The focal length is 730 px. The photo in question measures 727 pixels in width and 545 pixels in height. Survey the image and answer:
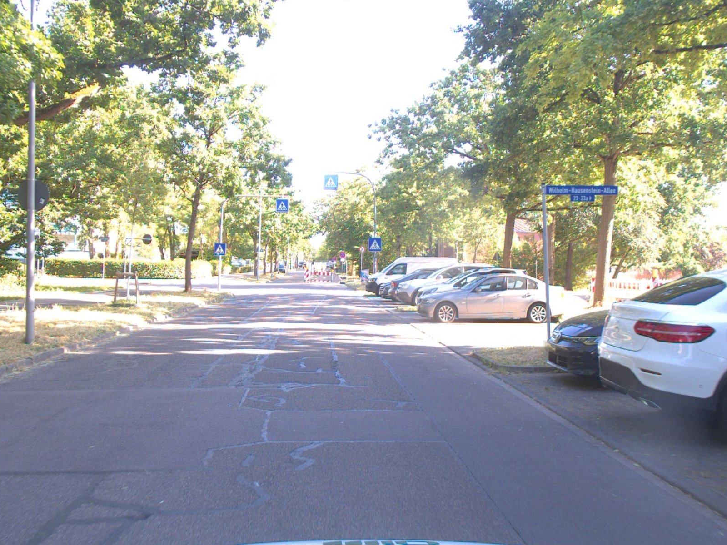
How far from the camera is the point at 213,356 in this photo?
1275cm

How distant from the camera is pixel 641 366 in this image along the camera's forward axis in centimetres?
700

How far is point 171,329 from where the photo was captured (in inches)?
728

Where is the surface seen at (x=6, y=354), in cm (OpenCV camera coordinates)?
(-567, 124, 1150)

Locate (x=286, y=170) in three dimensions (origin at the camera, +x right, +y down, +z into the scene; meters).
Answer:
(-3.95, -4.99, 37.71)

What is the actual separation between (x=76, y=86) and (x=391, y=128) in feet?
60.6

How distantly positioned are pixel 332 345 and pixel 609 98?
16.7m

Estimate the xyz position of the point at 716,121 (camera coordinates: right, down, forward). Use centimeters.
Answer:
(995, -408, 2099)

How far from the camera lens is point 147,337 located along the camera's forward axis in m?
16.1

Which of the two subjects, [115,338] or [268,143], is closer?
[115,338]

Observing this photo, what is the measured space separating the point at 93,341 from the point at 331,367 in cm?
647

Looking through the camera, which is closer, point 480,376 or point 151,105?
point 480,376

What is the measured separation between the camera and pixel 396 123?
35.1 meters

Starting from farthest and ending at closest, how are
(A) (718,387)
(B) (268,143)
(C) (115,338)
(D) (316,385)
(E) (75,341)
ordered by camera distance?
(B) (268,143), (C) (115,338), (E) (75,341), (D) (316,385), (A) (718,387)

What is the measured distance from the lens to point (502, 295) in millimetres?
21892

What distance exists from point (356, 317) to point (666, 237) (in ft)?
124

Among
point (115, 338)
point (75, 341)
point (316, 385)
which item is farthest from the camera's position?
point (115, 338)

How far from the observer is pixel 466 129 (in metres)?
32.4

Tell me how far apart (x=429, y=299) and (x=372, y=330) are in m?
4.06

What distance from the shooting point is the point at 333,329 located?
59.5ft

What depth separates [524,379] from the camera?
10.6 metres

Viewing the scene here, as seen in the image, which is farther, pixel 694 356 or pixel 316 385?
pixel 316 385

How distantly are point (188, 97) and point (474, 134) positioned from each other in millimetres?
17324
